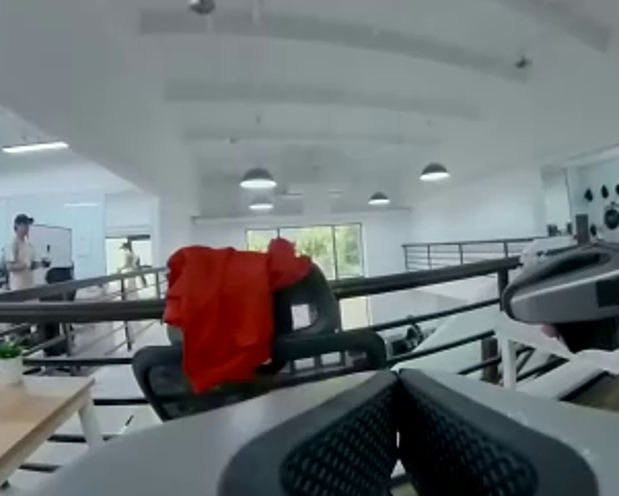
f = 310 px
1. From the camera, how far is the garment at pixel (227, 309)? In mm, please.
~477 millimeters
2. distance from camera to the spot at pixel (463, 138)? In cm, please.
~583 centimeters
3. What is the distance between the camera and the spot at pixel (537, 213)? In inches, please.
~184 inches
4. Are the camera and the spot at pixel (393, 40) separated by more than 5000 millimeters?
no
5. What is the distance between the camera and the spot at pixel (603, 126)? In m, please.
~2.99 meters
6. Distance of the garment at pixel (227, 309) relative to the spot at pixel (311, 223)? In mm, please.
~7040 millimeters
